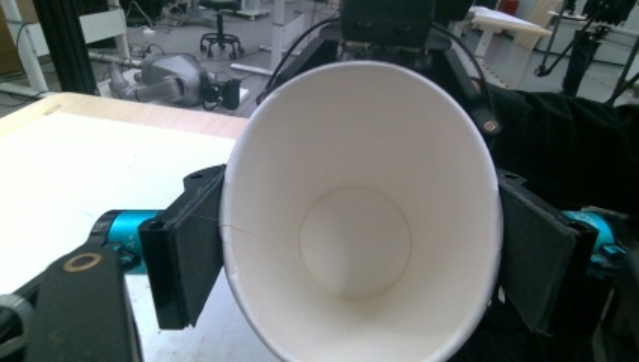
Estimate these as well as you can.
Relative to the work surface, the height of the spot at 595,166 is 112 millimeters.
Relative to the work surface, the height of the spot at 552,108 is 155 millimeters.
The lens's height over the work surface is 243 millimeters.
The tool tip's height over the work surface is 174 millimeters.
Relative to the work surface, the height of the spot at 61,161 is 0 millimeters.
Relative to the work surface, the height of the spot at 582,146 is 128 millimeters.
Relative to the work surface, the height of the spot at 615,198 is 86 millimeters.
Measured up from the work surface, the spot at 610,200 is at 82 millimeters.
